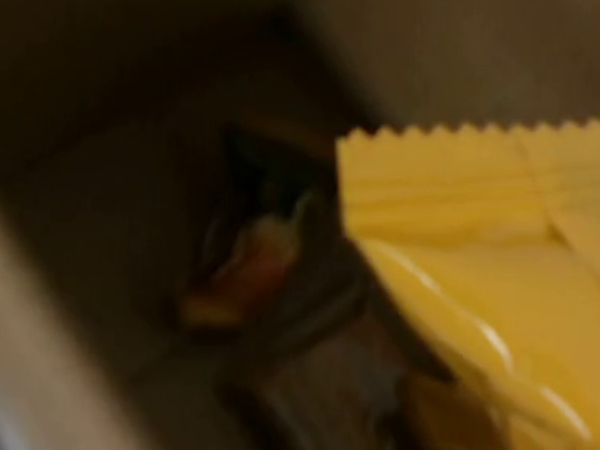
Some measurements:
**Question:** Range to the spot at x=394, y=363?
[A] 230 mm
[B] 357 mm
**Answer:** B

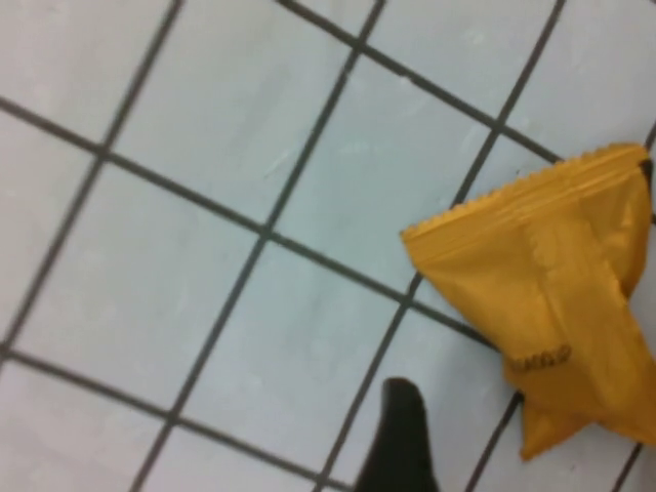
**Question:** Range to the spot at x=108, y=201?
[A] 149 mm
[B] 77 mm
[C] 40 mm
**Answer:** A

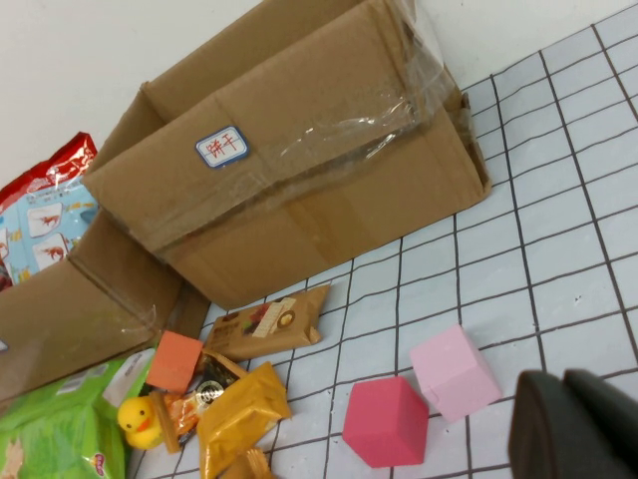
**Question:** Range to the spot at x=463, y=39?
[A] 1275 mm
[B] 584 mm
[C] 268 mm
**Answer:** B

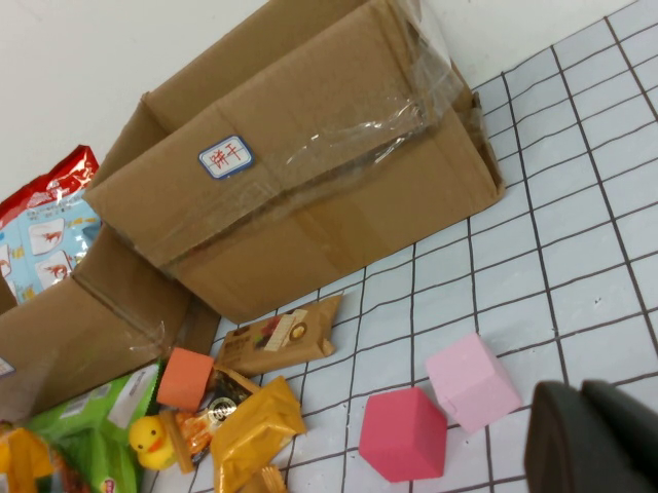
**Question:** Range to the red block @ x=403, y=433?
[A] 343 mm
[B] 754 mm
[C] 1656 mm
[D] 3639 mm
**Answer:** A

